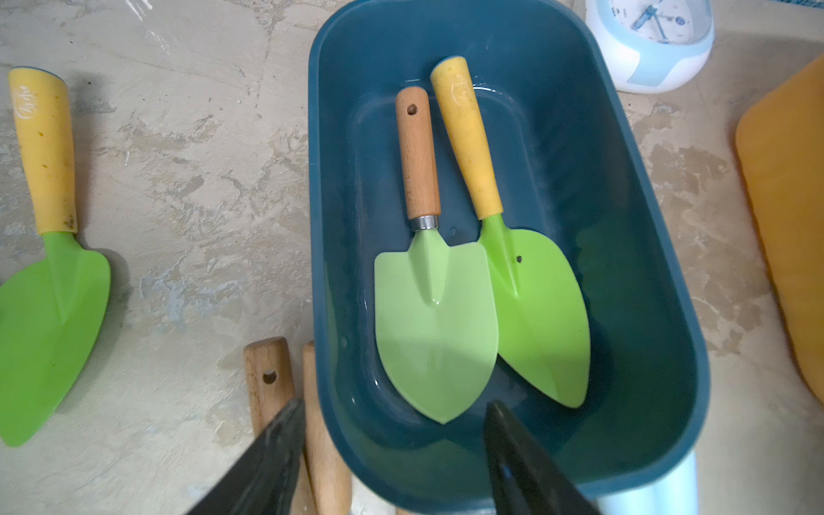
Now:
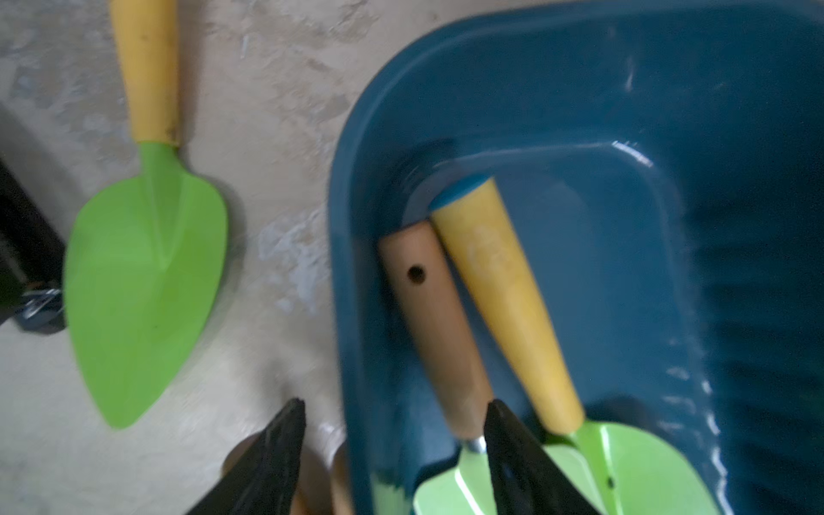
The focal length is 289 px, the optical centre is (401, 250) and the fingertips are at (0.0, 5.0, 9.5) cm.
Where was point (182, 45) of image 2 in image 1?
[79, 164]
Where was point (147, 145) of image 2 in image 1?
[50, 234]
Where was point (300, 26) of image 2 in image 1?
[167, 138]
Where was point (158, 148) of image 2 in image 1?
[58, 235]
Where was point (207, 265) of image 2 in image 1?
[95, 310]
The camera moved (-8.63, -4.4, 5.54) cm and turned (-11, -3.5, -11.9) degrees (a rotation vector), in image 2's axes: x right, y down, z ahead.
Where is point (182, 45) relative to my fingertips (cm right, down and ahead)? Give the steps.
Match in image 1: (79, 164)
Lens distortion: small
Without the rotation = (79, 164) rotated by (11, 3.5, 11.9) degrees = (117, 40)
Disparity in x = 117 − 182 = -65 px
Pixels from centre = 117 − 401 = -284 px
Depth = (focal length × move right − pixels from centre × move ahead) ÷ disparity = (289 × (-8.63) − (-284) × 5.54) ÷ (-65) = (-2494.07 − (-1573.36)) ÷ (-65) = -920.71 ÷ (-65) = 14.2 cm
Right of the camera ≈ -10.7 cm
Down from the camera ≈ -9.5 cm
Offset = (right, down, depth) − fingertips = (-10.7, -9.5, 14.2) − (0.0, 5.0, 9.5) = (-10.7, -14.5, 4.7) cm
Between the fingers? no
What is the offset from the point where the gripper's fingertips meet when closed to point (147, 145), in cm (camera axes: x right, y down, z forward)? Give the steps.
Match in image 1: (50, 234)
Lens distortion: small
Without the rotation = (50, 234) rotated by (11, 3.5, 11.9) degrees = (90, 110)
Disparity in x = 90 − 147 = -57 px
Pixels from centre = 90 − 401 = -311 px
Depth = (focal length × move right − pixels from centre × move ahead) ÷ disparity = (289 × (-8.63) − (-311) × 5.54) ÷ (-57) = (-2494.07 − (-1722.94)) ÷ (-57) = -771.13 ÷ (-57) = 13.5 cm
Right of the camera ≈ -11.9 cm
Down from the camera ≈ -4.6 cm
Offset = (right, down, depth) − fingertips = (-11.9, -4.6, 13.5) − (0.0, 5.0, 9.5) = (-11.9, -9.6, 4.0) cm
Between the fingers? no
